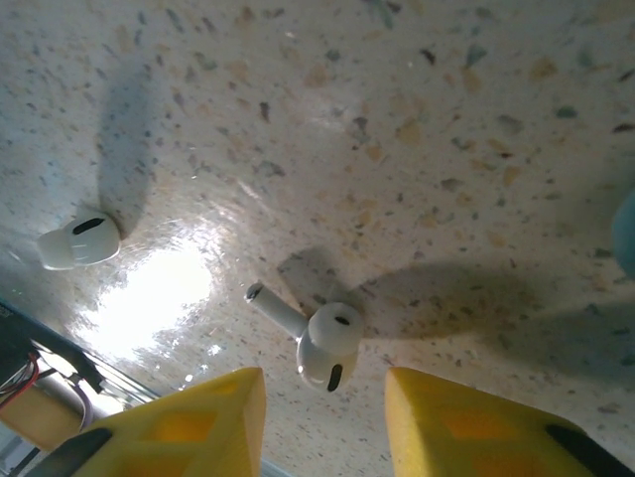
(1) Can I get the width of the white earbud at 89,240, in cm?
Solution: 1.3 cm.
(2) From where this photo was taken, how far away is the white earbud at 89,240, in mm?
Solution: 117 mm.
